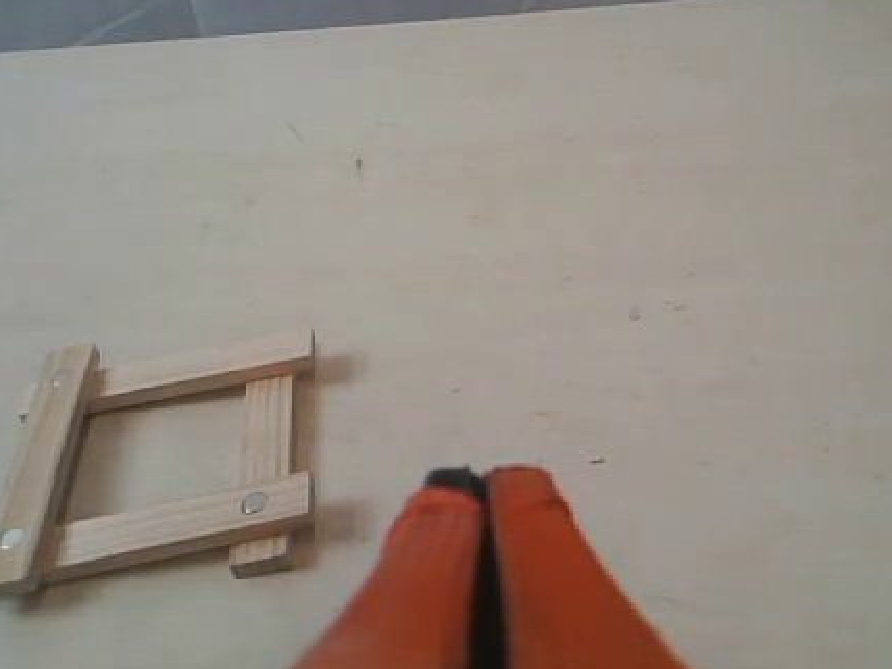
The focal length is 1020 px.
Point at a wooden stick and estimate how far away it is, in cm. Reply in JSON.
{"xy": [7, 557], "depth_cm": 32.2}
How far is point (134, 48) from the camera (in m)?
0.674
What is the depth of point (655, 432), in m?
0.363
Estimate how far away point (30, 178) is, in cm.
54.8
